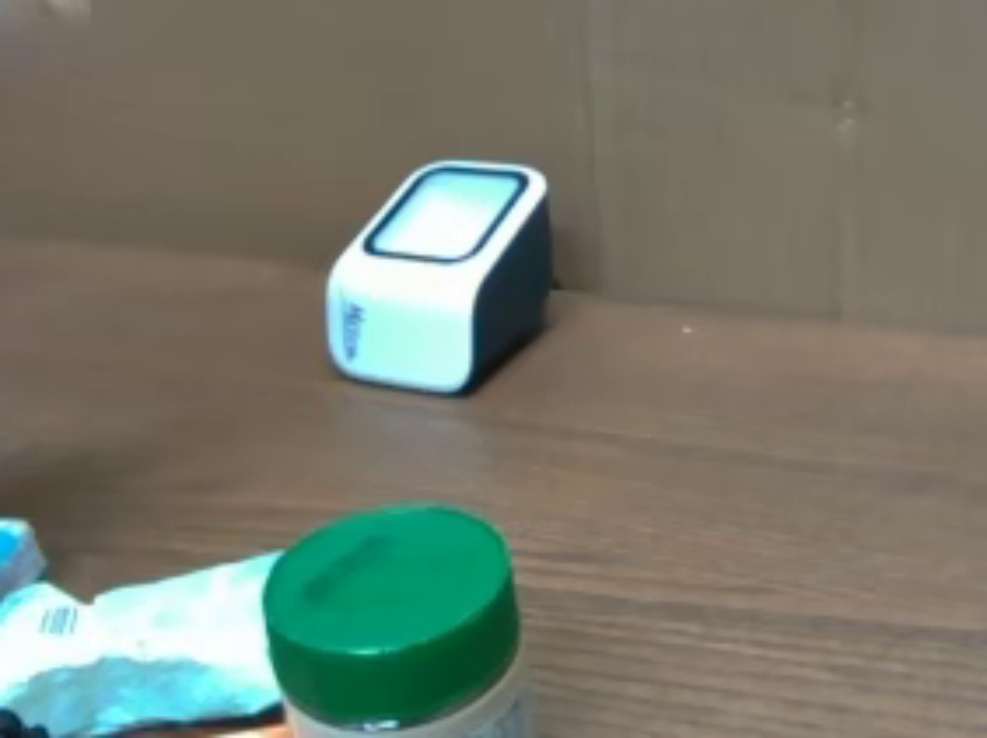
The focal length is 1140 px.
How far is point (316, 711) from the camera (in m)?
0.286
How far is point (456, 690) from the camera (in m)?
0.286
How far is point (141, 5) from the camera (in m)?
0.780
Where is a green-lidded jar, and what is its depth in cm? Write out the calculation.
Location: (390, 599)
Edge pixels: (288, 714), (523, 675)
Size in the image = sqrt((523 - 288)**2 + (714 - 675)**2) = 238 px
Actual size ~ 6.0 cm
Distance from the camera = focal length * actual size / size in the image = 1140 * 6.0 / 238 = 28.7 cm
